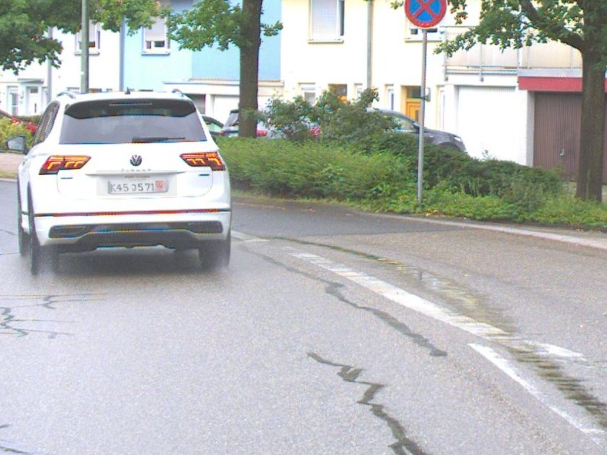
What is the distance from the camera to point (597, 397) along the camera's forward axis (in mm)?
12815

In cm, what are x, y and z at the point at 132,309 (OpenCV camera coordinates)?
(-130, 62, 1883)

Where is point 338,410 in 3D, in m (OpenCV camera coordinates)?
(0.17, 0.92, 12.51)

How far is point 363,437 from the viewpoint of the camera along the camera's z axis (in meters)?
11.5

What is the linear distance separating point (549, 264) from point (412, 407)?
34.9ft

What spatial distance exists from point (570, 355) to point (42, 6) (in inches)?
1575

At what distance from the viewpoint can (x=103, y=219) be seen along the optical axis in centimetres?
2130

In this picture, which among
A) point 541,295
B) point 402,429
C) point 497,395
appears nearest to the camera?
point 402,429

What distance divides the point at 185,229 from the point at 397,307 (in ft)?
10.6

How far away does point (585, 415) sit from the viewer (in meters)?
12.0

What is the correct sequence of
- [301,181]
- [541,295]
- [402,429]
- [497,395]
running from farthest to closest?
[301,181] > [541,295] > [497,395] > [402,429]

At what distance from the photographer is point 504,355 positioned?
14.8m

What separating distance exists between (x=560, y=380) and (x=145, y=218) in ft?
26.5

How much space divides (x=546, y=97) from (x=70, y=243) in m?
36.0

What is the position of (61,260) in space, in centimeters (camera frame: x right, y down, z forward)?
(-209, 29, 2151)

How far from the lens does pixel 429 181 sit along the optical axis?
33.2 meters

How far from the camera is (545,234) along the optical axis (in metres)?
27.6

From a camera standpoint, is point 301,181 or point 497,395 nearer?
point 497,395

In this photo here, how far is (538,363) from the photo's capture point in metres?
14.7

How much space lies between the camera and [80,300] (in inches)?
778

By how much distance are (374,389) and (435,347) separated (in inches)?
88.1
